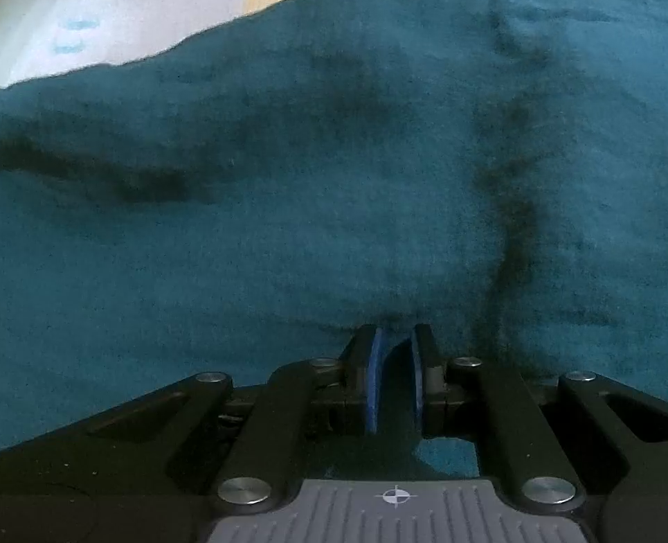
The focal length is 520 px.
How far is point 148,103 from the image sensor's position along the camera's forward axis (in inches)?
6.71

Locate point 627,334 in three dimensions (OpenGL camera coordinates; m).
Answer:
(0.089, -0.021, -0.140)

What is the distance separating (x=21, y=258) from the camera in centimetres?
17.2

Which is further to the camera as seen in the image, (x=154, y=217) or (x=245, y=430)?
(x=154, y=217)

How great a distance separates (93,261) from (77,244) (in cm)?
1.1

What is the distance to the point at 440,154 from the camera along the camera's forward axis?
161mm

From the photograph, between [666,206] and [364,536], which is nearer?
[364,536]

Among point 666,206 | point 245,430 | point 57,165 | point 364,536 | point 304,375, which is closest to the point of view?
point 364,536

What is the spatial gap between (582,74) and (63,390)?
0.209 metres

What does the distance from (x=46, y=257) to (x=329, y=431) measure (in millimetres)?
133

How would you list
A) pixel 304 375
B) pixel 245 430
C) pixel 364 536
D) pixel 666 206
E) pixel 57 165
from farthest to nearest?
pixel 57 165 > pixel 666 206 > pixel 304 375 > pixel 245 430 > pixel 364 536

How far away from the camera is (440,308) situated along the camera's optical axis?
0.496 ft

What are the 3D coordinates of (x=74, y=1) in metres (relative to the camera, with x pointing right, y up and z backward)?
(-0.162, 0.153, -0.251)

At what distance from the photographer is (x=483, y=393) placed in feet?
0.293

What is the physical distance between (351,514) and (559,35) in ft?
0.581

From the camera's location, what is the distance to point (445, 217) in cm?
15.7

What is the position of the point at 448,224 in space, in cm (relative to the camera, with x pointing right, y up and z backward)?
(3.5, 1.4, -15.6)

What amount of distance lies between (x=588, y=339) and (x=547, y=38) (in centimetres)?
11.1

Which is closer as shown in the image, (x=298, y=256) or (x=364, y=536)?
(x=364, y=536)

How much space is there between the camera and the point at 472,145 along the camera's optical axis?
0.162 m

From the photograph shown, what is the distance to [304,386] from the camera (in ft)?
0.310

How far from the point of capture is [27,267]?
17.1 cm
